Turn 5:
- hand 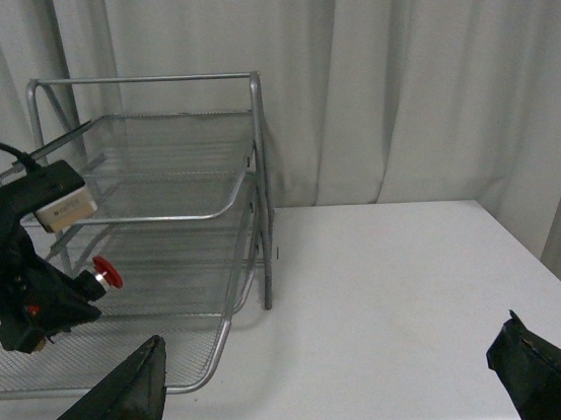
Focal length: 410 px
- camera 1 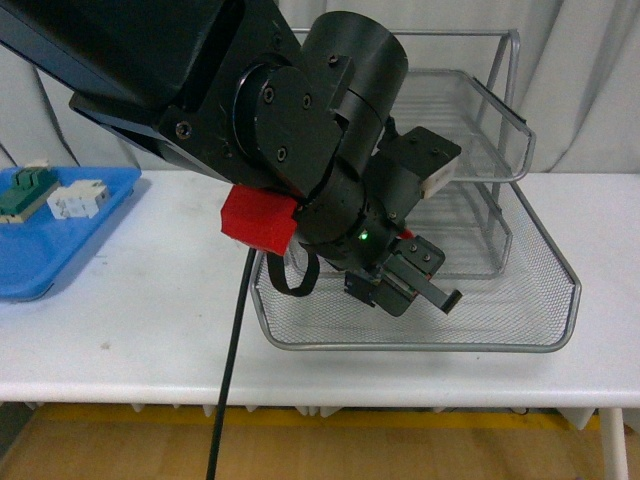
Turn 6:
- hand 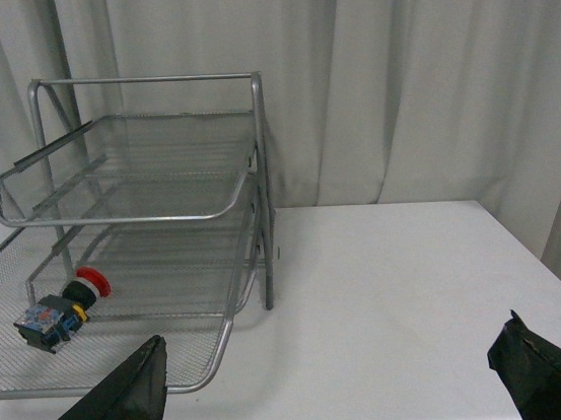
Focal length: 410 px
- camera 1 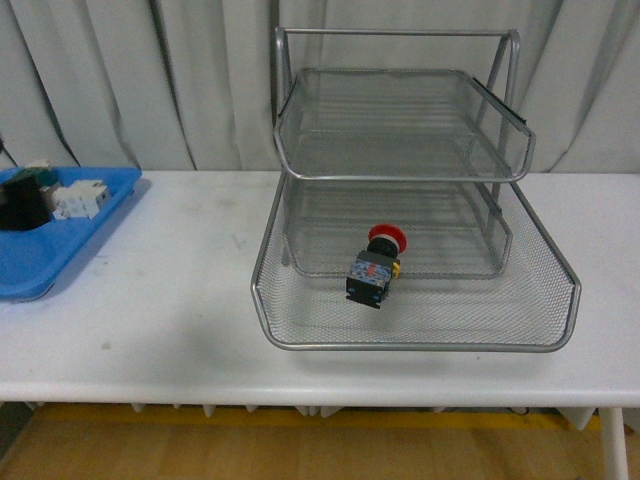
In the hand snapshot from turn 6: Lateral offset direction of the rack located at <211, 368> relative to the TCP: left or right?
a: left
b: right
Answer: a: left
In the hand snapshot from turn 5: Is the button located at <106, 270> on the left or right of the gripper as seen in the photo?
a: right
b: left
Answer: b: left
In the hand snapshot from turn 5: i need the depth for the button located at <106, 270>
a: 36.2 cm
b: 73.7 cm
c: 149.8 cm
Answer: a: 36.2 cm
